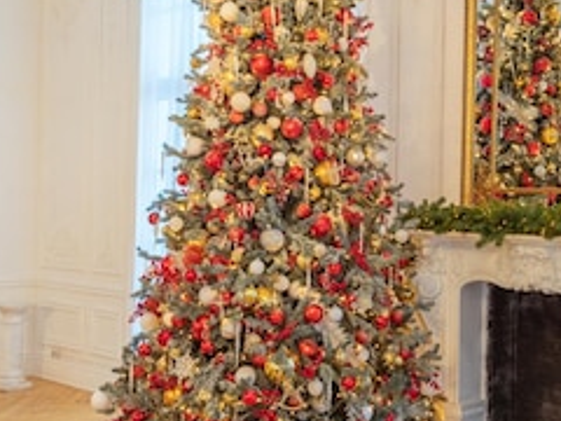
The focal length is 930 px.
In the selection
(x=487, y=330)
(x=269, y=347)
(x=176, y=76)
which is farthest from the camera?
(x=176, y=76)

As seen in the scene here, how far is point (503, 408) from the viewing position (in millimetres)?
4241

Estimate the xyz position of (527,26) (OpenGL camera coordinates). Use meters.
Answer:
(1.10, 0.82, -4.06)

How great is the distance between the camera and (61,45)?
7.13 m

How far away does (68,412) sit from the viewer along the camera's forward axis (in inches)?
238

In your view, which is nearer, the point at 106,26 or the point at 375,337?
the point at 375,337

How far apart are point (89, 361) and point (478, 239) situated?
12.1ft

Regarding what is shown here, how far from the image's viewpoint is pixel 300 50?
3.66 meters

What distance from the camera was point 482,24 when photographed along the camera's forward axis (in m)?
4.24

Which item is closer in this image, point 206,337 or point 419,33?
point 206,337

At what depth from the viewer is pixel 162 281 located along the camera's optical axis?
149 inches

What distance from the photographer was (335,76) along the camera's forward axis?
3746 mm

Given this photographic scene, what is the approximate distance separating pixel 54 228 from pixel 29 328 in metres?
0.79

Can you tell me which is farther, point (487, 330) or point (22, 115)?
point (22, 115)

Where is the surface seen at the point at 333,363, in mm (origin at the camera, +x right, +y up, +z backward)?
(206, -590, -3588)

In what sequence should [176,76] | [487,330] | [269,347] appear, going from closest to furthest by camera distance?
1. [269,347]
2. [487,330]
3. [176,76]

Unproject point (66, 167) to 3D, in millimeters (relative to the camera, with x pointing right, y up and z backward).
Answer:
(-1575, 323, -7047)

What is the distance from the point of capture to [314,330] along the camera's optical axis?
356cm

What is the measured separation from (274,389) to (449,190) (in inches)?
56.2

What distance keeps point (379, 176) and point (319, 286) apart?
0.58 metres

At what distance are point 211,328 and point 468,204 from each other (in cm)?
137

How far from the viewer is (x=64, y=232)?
23.1 feet

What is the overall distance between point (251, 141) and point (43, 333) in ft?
13.5
